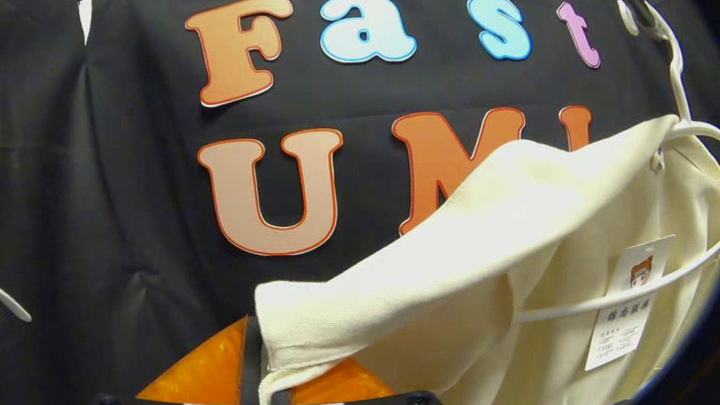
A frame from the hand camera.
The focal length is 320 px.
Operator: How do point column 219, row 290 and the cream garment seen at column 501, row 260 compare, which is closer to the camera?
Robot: cream garment seen at column 501, row 260
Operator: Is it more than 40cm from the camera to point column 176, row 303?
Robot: yes
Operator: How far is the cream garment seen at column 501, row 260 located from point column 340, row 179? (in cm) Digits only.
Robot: 63.1
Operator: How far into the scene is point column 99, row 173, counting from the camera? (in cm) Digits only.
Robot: 60.6
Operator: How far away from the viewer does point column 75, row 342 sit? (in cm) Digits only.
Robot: 40.4
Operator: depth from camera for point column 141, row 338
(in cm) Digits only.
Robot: 61.2
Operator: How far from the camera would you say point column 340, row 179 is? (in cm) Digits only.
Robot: 73.7
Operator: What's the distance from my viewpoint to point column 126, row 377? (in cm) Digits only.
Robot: 51.1
